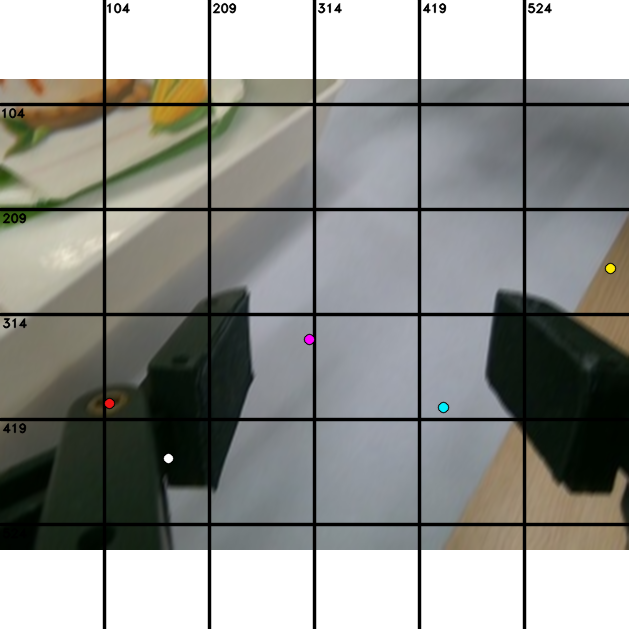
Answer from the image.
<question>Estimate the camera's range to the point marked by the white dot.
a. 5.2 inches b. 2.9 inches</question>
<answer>b</answer>
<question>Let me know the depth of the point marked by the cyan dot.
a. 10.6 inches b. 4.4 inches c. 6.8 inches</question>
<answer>c</answer>
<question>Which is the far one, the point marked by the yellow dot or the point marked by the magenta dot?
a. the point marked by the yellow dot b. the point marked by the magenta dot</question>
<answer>a</answer>
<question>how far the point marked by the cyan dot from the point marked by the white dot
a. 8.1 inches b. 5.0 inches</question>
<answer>b</answer>
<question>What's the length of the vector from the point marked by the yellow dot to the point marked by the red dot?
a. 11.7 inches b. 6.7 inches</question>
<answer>a</answer>
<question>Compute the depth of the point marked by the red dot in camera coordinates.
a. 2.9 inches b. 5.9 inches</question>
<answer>a</answer>
